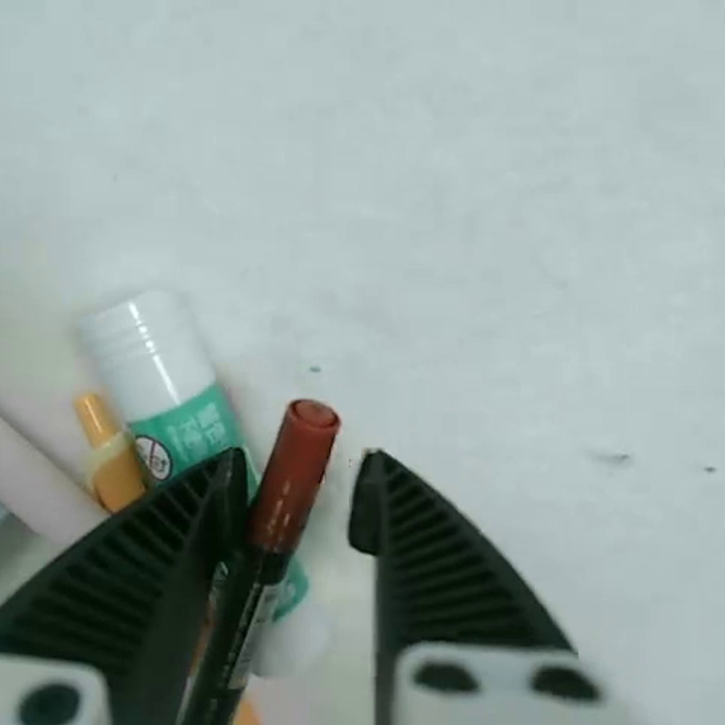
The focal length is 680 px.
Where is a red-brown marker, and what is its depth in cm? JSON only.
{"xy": [292, 476], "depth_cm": 12.2}
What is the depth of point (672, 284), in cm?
12.9
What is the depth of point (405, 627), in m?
0.085
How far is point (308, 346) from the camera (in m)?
0.138
